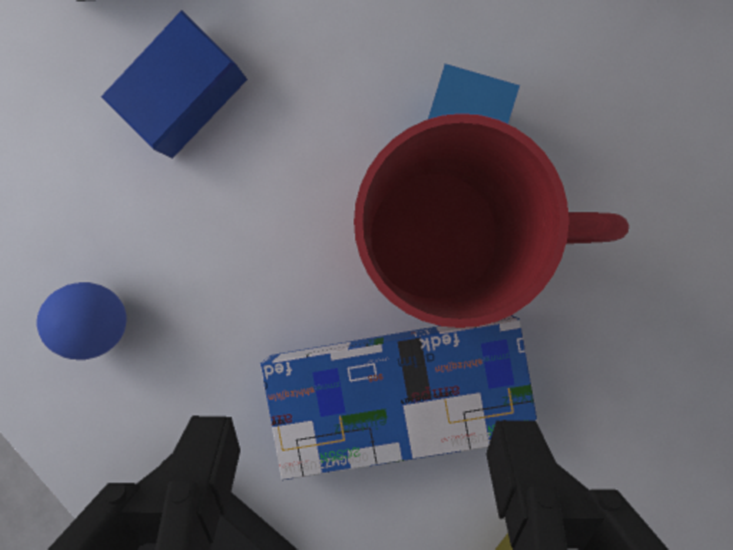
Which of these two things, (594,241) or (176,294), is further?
(176,294)

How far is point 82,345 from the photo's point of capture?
0.23 metres

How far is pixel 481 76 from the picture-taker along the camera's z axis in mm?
222

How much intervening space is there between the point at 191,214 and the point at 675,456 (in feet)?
0.96

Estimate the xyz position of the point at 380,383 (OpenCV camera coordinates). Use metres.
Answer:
(0.007, 0.054, 0.240)

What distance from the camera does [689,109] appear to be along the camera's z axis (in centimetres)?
25.3

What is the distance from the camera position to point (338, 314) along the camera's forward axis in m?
0.26

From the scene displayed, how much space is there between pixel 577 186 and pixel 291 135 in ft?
0.51

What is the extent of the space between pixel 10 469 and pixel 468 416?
55.30 inches

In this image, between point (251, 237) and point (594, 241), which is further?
point (251, 237)

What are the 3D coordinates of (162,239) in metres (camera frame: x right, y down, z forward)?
(-0.112, -0.019, 0.266)

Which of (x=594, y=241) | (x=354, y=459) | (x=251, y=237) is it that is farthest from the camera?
(x=251, y=237)

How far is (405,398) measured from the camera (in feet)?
0.79

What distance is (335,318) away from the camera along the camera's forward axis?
0.26 m

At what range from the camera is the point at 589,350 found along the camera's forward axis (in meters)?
0.26

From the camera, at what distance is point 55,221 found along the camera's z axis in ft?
0.88

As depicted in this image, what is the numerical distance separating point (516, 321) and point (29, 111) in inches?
11.22
